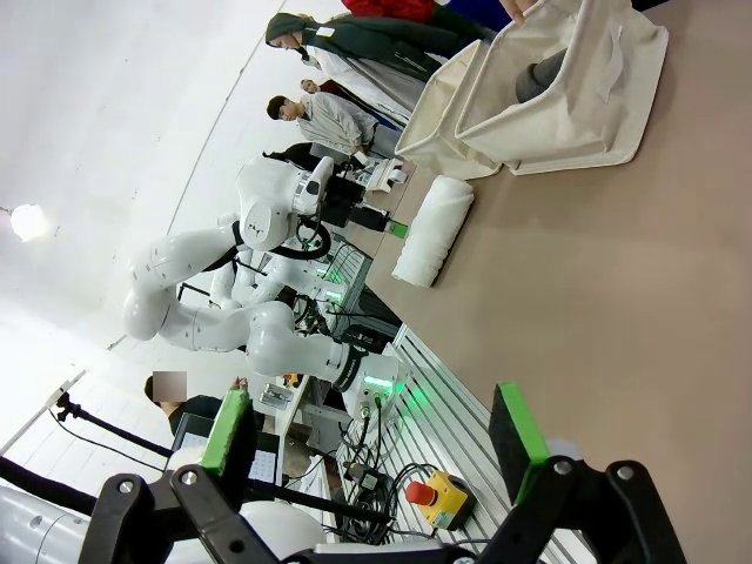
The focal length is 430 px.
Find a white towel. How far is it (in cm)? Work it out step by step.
Pixel: (434, 229)
Edges: (407, 282), (458, 180)
Span in the image = sqrt((458 - 407)**2 + (282 - 180)**2) = 114 px
True span ~ 20.5 cm
Depth = focal length * true span / span in the image = 430 * 20.5 / 114 = 77.3 cm
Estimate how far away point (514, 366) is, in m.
0.473
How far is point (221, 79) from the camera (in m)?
3.946
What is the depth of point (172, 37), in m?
3.648
